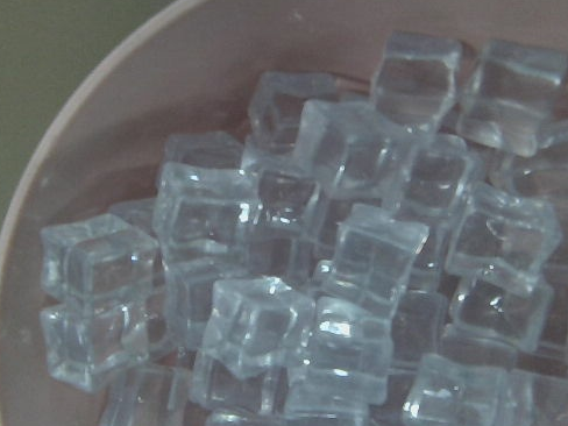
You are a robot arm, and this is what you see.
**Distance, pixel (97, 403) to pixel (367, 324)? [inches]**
3.3

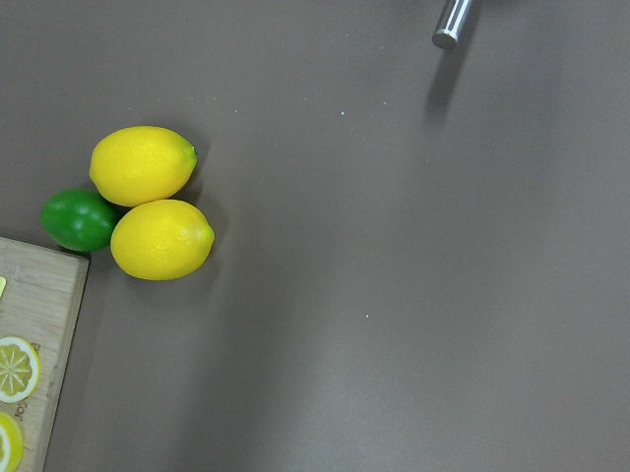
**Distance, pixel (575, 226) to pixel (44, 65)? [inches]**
20.2

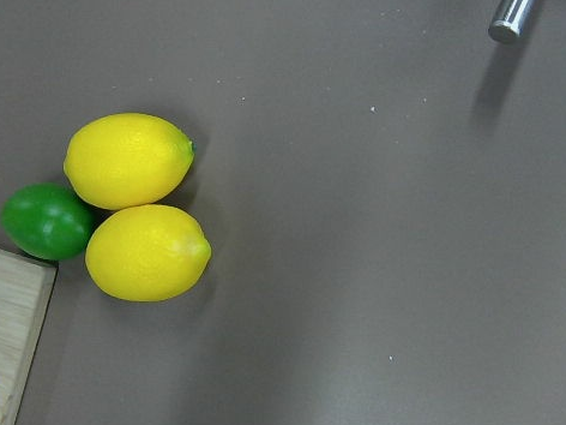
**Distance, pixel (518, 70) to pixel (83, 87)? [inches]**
13.0

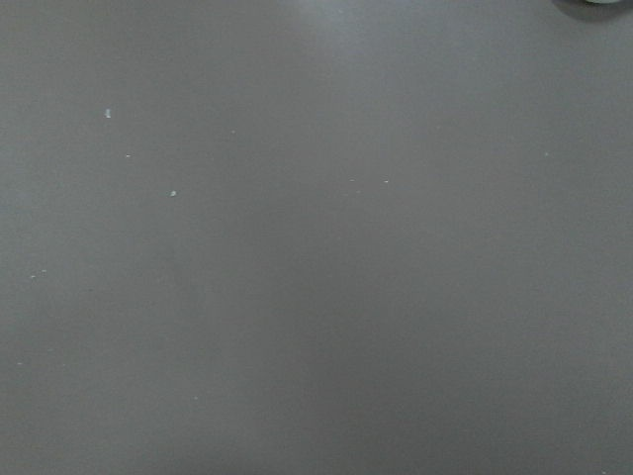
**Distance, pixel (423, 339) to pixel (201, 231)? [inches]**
6.7

